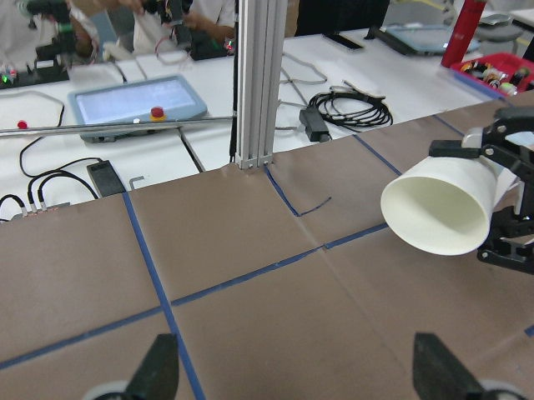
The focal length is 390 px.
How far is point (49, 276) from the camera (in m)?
0.52
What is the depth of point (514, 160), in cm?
39.2
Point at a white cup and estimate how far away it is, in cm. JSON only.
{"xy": [445, 221], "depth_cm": 46.3}
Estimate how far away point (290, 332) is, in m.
0.49
